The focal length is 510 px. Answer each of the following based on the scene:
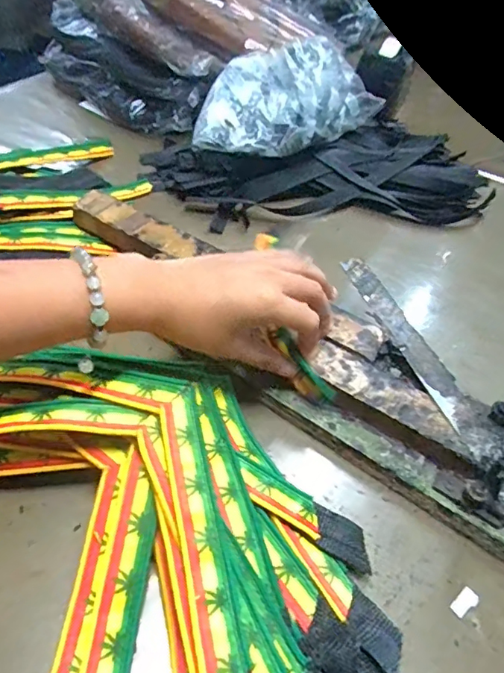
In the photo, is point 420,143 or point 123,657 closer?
point 123,657

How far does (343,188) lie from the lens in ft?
2.02

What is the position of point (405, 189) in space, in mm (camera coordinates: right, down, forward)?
(193, -186, 639)

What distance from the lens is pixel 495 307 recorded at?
532mm

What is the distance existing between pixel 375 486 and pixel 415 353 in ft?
0.36

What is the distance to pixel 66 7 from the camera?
719mm

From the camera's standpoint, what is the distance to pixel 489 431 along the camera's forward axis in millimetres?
363

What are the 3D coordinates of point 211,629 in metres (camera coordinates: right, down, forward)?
(-0.021, 0.154, 0.267)

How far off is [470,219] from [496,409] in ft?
1.06

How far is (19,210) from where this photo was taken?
50.8cm

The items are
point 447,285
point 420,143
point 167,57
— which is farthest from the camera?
point 420,143

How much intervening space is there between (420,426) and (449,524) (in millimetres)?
71

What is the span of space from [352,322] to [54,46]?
2.099 ft

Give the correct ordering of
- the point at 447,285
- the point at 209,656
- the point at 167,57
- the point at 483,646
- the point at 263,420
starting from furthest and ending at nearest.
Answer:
the point at 167,57, the point at 447,285, the point at 263,420, the point at 483,646, the point at 209,656

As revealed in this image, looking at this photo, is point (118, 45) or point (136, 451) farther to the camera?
point (118, 45)

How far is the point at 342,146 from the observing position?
2.142ft

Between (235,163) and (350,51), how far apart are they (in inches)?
25.72

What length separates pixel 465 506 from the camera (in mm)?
349

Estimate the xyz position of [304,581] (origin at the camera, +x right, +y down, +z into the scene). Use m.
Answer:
(0.032, 0.149, 0.308)

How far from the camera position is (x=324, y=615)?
0.966 feet

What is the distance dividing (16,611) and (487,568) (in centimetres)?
29.8

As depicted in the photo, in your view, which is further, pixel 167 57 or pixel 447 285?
pixel 167 57

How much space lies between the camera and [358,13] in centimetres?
100.9
